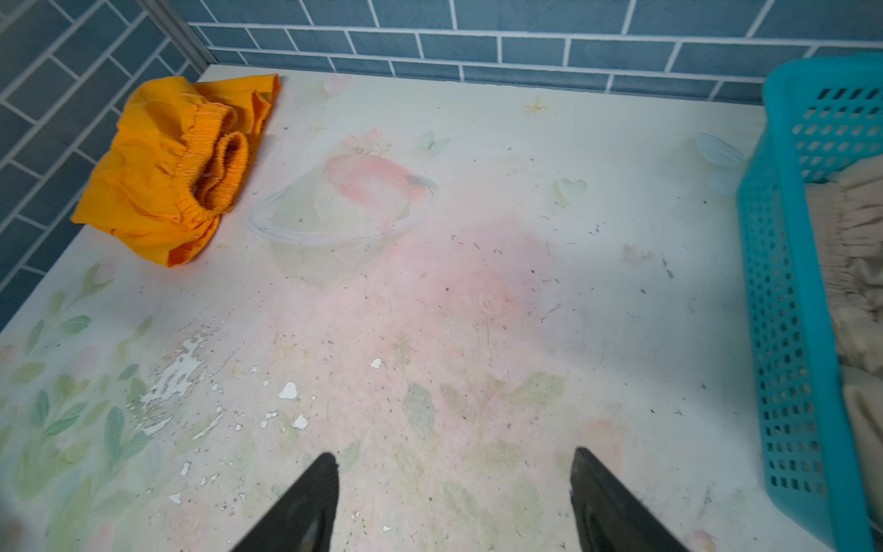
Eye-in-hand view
Euclidean distance, fingertips → the teal basket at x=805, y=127?
A. 0.414 m
B. 0.125 m
C. 0.227 m
A.

